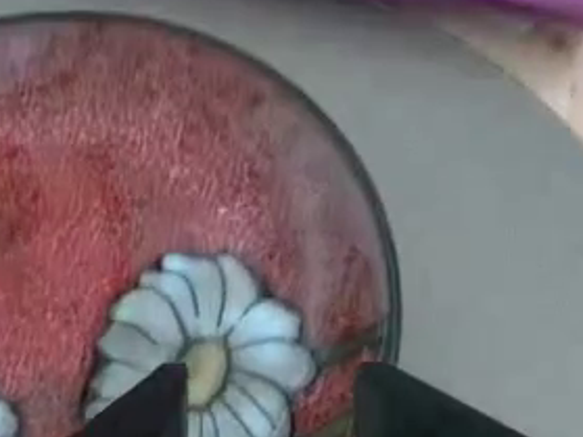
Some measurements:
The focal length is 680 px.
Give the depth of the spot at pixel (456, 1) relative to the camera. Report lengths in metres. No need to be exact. It's roughly 0.27 m from the lens.
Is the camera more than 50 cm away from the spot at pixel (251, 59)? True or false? False
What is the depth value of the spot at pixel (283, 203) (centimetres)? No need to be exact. Somewhere near 21 cm.
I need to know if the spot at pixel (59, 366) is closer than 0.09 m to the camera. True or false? False
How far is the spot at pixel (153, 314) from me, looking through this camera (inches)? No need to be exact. 7 in or so.
